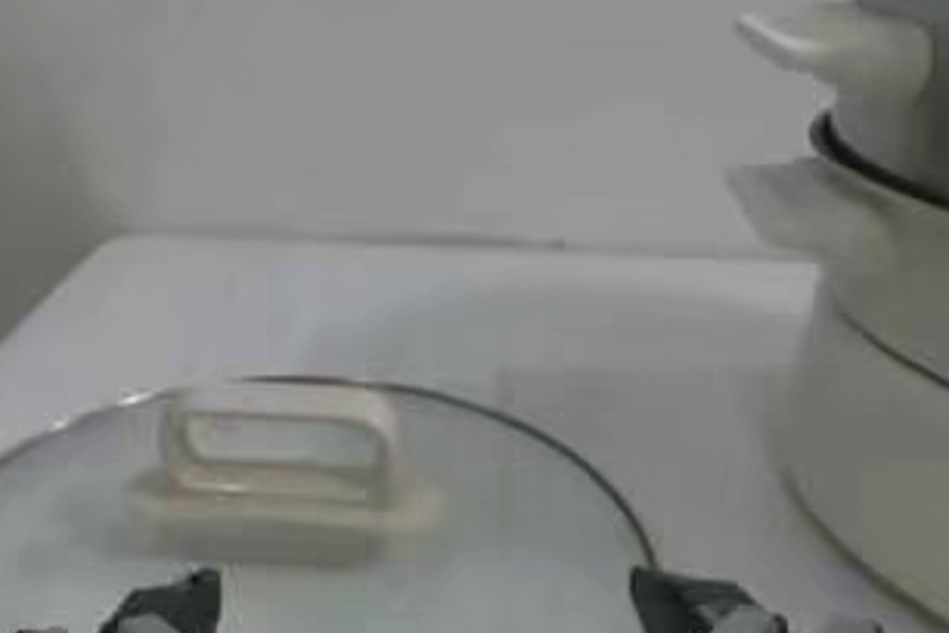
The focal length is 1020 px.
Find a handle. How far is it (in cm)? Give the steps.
Position in the image: (224, 457)
Opposite edges: (276, 493), (284, 382)
Size in the image = √((284 - 276)² + (493 - 382)²) = 111 px
True size ≈ 4.2 cm
Depth = focal length × true size / size in the image = 1020 × 4.2 / 111 = 38.6 cm
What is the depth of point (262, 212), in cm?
72.7
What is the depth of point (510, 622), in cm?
36.2
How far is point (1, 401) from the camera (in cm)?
50.9
